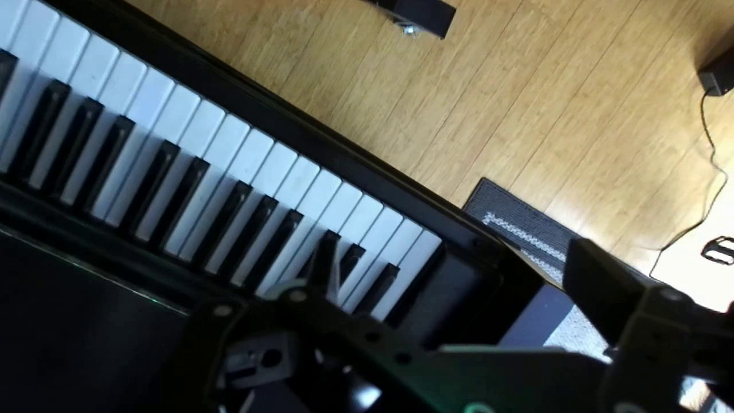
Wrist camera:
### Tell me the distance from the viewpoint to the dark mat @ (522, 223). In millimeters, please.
Somewhere near 1235mm.

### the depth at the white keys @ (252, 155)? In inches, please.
It's about 14.9in away.

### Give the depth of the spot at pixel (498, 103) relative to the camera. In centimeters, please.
Looks like 117.5cm.

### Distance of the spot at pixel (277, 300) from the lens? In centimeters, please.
11.5cm, roughly.

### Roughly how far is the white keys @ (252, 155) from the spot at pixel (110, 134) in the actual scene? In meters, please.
roughly 0.118m

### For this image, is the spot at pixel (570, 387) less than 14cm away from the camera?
yes

